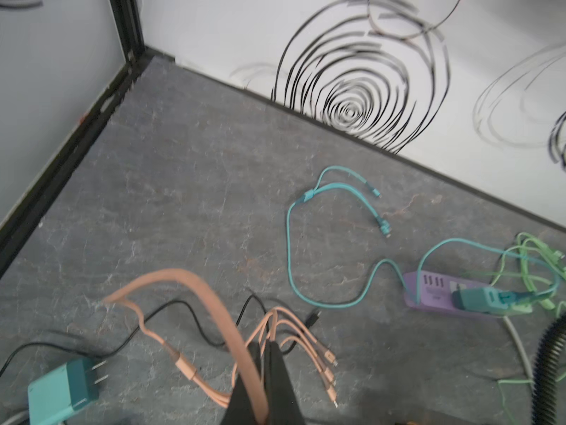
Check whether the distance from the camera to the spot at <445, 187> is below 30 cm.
No
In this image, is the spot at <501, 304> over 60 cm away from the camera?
No
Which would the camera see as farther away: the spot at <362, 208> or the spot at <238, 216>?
My answer is the spot at <362, 208>.
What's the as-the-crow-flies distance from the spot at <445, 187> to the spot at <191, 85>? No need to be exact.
Around 55 cm.
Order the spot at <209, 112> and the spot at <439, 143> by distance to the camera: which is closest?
The spot at <209, 112>, I think.
